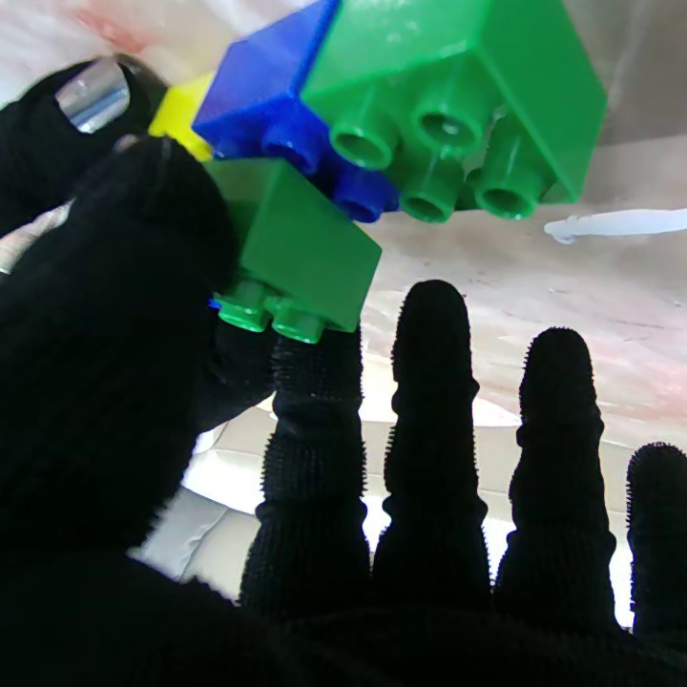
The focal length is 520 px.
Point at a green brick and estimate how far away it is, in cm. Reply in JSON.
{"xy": [453, 92], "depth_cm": 6.5}
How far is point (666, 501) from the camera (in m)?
0.13
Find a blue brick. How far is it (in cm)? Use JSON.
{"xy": [258, 122], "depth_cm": 8.9}
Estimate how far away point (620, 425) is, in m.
0.36
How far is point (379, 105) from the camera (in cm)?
7.1
